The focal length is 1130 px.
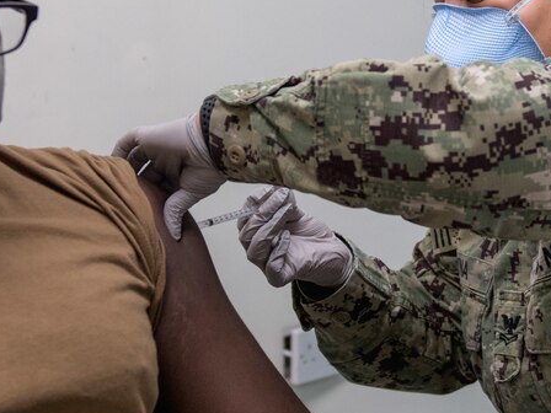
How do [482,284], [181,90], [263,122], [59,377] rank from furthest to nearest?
[181,90], [482,284], [263,122], [59,377]

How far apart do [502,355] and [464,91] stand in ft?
1.53

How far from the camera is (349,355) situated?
5.82 ft

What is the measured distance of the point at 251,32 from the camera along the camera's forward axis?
212 centimetres

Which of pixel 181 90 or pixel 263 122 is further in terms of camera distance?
pixel 181 90

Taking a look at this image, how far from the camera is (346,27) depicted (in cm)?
231

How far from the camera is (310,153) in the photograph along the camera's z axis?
131cm

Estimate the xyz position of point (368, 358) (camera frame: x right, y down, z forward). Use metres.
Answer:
(0.14, 0.24, 1.78)

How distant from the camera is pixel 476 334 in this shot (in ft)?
5.53

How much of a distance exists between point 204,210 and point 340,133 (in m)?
0.79

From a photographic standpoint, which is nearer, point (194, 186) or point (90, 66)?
point (194, 186)

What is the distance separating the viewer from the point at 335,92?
50.7 inches

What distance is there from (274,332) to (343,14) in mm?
658

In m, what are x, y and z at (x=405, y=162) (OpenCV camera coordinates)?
(0.14, -0.05, 1.27)

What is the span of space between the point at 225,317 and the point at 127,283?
198mm

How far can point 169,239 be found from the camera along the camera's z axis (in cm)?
138

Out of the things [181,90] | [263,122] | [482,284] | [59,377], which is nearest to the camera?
[59,377]

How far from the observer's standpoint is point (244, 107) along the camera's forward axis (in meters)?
1.36

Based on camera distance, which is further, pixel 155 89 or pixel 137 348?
pixel 155 89

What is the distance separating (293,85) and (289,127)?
0.17 ft

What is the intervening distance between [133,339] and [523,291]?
63cm

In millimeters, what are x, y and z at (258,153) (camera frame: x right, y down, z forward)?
(-21, -64, 1347)

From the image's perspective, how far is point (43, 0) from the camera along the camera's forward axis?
5.87 ft
